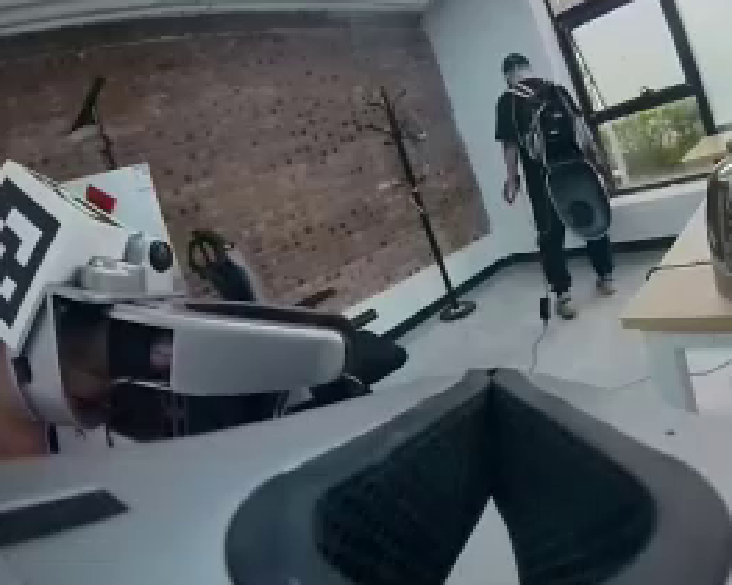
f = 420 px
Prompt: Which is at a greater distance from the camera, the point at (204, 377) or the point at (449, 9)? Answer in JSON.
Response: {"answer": "point at (449, 9)"}

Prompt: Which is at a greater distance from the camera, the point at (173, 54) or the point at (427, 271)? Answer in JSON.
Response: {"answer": "point at (427, 271)"}

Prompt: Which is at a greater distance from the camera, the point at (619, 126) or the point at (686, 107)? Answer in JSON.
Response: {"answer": "point at (619, 126)"}

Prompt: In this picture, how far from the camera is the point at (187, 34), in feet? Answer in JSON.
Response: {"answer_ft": 7.7}

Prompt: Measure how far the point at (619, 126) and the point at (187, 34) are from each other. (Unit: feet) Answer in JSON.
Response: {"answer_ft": 10.1}

